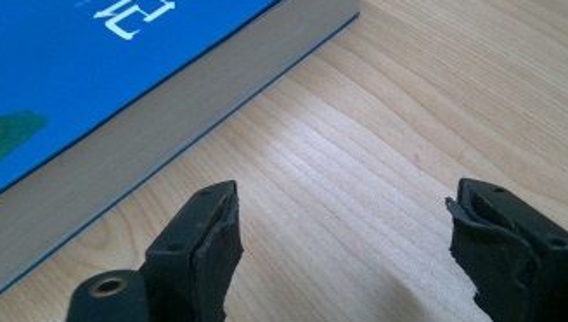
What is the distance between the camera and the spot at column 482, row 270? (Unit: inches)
Approximately 3.1 inches.

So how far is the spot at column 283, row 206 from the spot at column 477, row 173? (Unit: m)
About 0.076 metres apart.

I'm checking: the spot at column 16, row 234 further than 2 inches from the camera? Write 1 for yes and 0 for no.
1

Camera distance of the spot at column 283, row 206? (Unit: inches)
It's about 5.3 inches away.

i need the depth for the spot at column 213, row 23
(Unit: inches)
Somewhere near 5.3 inches.

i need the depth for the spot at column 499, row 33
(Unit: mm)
That's 186 millimetres.

